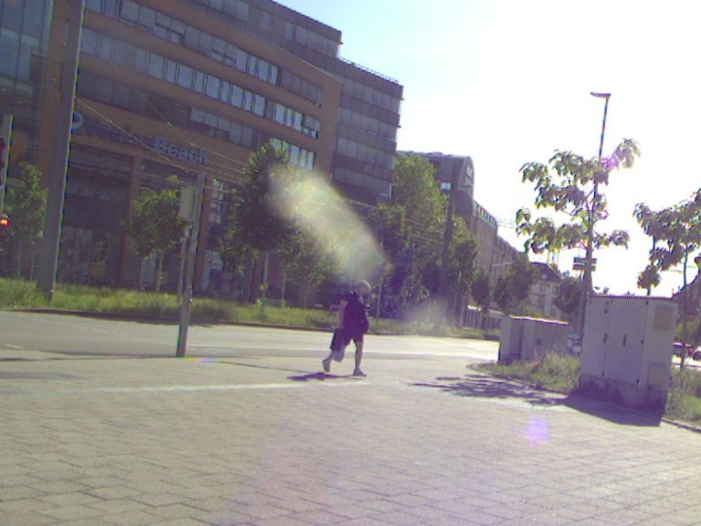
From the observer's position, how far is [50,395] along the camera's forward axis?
11.3 metres

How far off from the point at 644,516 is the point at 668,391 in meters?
9.67

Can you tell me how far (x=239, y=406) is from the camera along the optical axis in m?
11.6

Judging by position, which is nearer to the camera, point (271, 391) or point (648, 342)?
point (271, 391)

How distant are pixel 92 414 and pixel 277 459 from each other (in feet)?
8.89

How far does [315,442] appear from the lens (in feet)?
29.8

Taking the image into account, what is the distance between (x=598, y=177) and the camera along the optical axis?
23.2 m

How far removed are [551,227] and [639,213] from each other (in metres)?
9.41

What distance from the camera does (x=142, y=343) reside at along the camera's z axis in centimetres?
2281

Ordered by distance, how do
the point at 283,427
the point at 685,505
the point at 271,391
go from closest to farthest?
the point at 685,505
the point at 283,427
the point at 271,391

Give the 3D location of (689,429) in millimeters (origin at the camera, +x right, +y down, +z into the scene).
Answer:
(4930, 2320, 13276)

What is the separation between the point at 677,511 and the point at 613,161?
59.6 ft

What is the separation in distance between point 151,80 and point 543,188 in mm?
64177

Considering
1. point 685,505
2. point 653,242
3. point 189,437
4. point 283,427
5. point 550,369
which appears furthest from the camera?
point 653,242

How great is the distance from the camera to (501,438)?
1042 cm

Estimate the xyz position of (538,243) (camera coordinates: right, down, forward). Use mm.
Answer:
(4929, -516, 24952)

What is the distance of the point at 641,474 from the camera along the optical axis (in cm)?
873

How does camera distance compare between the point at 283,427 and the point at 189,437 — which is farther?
the point at 283,427

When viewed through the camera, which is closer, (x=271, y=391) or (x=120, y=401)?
(x=120, y=401)

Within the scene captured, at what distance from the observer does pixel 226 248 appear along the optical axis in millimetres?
80705

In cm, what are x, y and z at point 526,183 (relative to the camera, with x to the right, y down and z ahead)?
(443, -195, 2401)

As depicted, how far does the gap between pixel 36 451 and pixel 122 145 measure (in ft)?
248

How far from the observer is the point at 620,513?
685 cm
